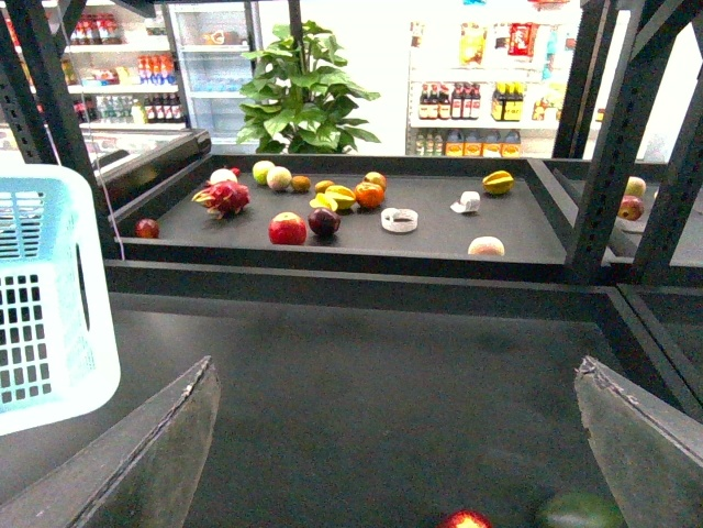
please estimate depth for the basket @ (44,298)
Answer: 541 mm.
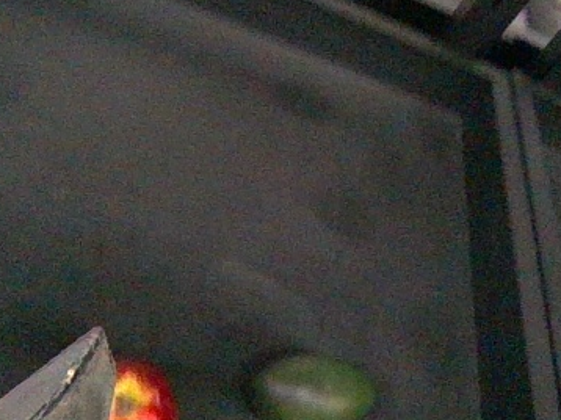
please estimate depth for the spot at (11,307)
Answer: 442 mm.
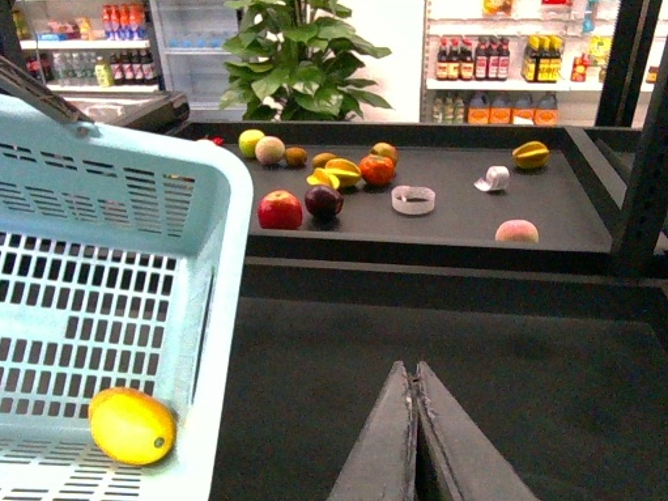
please estimate depth for the spot at (492,243)
Answer: 874 mm.
